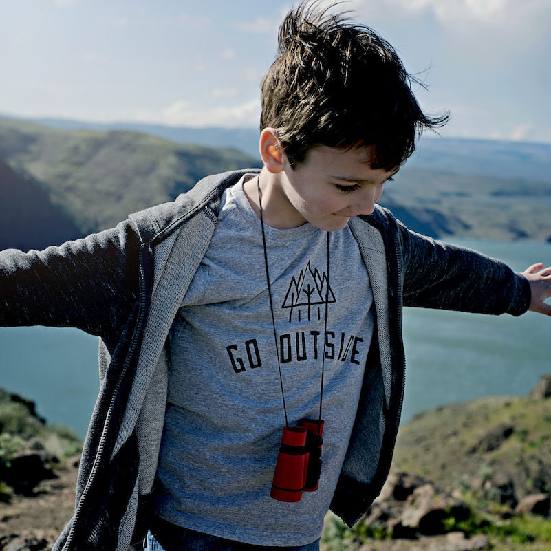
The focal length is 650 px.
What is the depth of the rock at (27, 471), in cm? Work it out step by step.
Edge pixels: (8, 484), (43, 460)
Actual size ≈ 27.4 cm
Size in the image = √((43 − 8)² + (484 − 460)²) = 42 px
Distance from the camera = focal length × actual size ÷ size in the image = 650 × 27.4 ÷ 42 = 424.0 cm
